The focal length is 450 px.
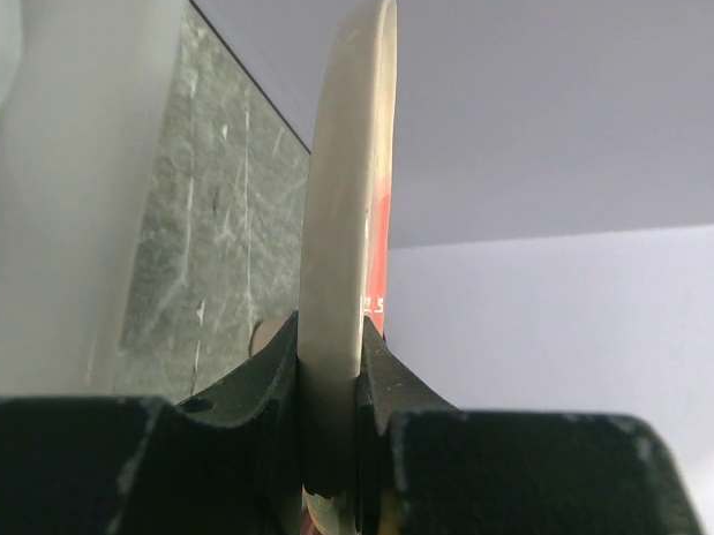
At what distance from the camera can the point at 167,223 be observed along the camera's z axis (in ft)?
1.27

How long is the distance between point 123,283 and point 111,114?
0.243 feet

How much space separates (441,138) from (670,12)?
299 mm

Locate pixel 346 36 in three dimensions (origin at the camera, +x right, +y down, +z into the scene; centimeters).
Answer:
(-0.3, -5.7, 11.1)

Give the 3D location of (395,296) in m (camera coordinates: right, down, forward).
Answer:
(0.087, 0.068, 1.045)

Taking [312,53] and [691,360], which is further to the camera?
[691,360]

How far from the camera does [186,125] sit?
16.58 inches

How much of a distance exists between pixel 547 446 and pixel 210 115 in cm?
48.8

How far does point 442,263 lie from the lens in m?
1.03

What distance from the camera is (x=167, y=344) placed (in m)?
0.38

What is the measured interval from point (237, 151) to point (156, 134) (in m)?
0.32

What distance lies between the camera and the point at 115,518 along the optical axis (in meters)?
0.03

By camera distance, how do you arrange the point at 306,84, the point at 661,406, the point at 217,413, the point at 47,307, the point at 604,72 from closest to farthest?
1. the point at 217,413
2. the point at 47,307
3. the point at 604,72
4. the point at 306,84
5. the point at 661,406

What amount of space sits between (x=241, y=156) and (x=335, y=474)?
0.47 metres

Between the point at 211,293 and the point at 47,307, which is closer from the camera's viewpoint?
the point at 47,307

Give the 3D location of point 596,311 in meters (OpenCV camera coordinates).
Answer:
(0.481, 0.089, 0.903)

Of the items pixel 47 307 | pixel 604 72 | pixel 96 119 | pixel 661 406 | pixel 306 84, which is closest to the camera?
pixel 47 307

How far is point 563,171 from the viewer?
0.72 metres

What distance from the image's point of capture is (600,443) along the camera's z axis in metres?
0.03

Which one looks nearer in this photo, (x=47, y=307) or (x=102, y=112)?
(x=47, y=307)

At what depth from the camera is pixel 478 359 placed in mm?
948

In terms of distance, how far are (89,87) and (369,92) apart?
16.2cm

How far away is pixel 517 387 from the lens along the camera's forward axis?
2.984 feet
